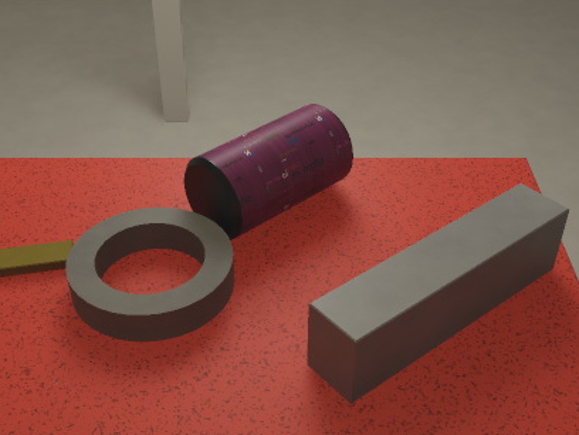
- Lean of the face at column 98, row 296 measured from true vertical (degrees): 90
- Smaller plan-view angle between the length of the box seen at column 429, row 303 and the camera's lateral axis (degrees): 40
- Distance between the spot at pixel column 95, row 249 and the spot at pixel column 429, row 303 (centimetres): 23
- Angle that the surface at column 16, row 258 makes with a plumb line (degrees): 90
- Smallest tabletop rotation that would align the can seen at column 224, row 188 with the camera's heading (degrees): 47
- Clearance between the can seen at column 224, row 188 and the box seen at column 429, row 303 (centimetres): 11
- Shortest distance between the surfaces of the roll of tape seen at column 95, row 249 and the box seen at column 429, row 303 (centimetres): 7
